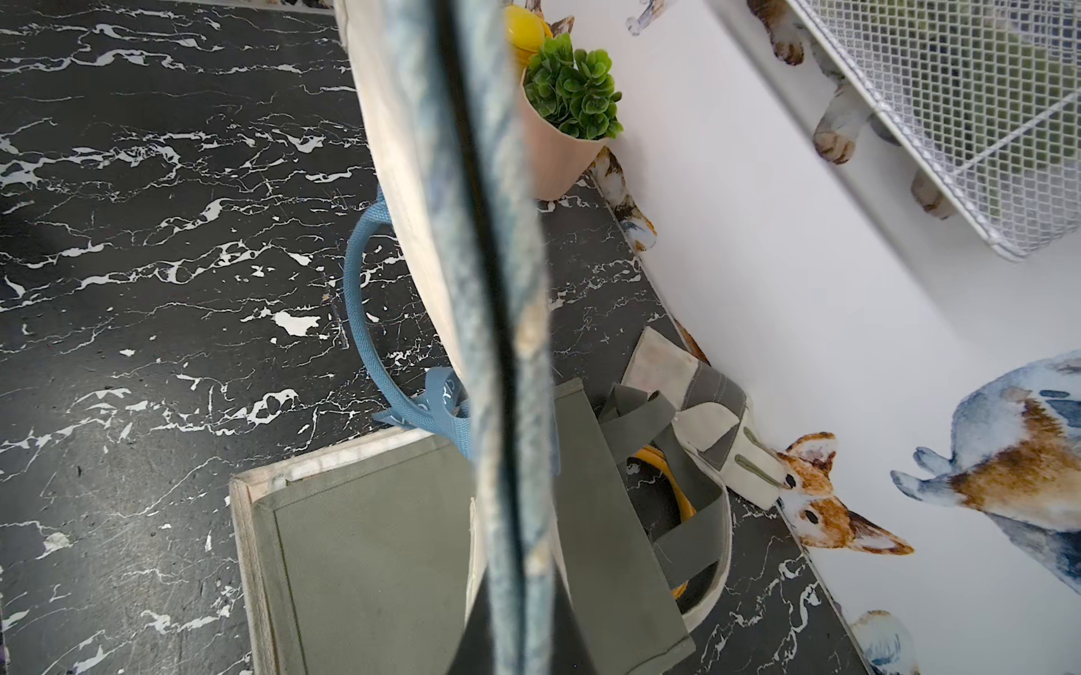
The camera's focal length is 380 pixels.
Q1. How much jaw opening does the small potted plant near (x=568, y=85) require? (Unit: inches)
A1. ~4.4 in

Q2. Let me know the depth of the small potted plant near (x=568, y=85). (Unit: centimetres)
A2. ~45.1 cm

